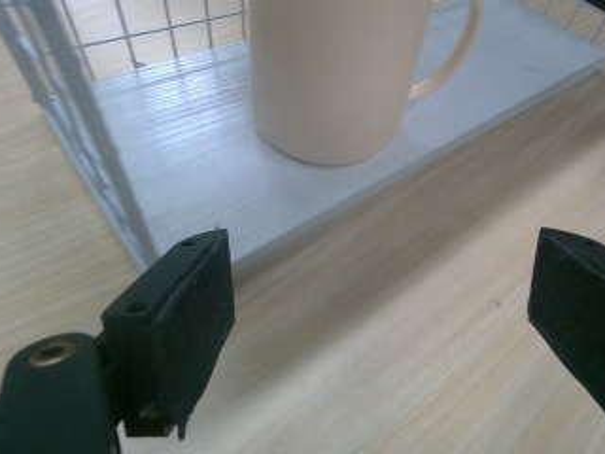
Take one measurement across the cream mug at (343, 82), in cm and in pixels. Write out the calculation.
True size ≈ 10.4 cm
Edges: (252, 82), (443, 82)
Apparent size = 443 - 252 = 191 px
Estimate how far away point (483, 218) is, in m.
0.234
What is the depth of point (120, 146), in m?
0.210
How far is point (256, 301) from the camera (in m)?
0.184
